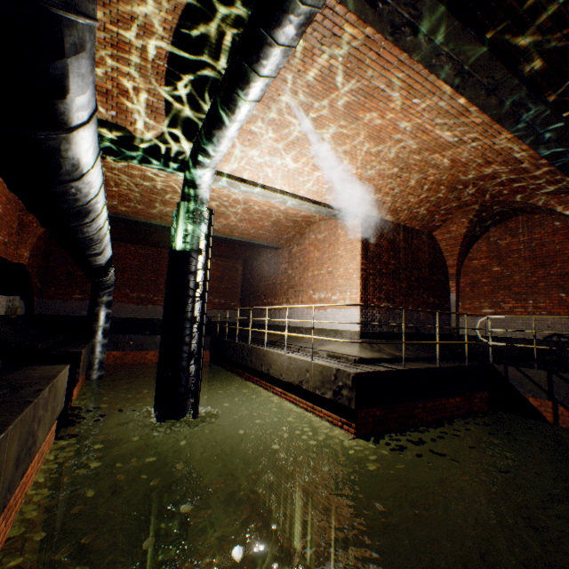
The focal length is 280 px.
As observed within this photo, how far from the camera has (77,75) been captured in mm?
1314

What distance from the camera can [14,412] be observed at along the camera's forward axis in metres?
2.50

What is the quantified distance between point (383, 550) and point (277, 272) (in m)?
10.1

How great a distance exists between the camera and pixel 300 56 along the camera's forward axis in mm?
4078

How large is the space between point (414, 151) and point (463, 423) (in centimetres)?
664

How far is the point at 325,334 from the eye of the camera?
9.78 meters

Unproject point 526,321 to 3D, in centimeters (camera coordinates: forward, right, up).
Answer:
(912, 776, -118)

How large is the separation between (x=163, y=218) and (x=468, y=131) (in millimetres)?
9620

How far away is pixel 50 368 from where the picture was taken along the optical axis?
4.42m

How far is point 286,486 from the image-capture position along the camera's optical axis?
7.12 m

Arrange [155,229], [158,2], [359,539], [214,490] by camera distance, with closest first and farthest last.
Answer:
1. [158,2]
2. [359,539]
3. [214,490]
4. [155,229]

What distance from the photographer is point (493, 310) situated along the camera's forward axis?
32.7ft

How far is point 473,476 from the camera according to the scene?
23.2 ft

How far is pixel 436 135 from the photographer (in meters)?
5.61

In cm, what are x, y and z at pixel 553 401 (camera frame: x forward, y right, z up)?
(667, 630, -274)

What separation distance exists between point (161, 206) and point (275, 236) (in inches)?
186

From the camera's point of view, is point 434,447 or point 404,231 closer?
point 434,447

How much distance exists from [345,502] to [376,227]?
7470mm

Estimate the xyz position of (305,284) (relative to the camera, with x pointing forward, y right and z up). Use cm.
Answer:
(1137, 83, -2)

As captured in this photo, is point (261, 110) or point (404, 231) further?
point (404, 231)

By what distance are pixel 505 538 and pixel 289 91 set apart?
37.1 ft

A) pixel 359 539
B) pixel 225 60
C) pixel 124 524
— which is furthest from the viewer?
pixel 124 524
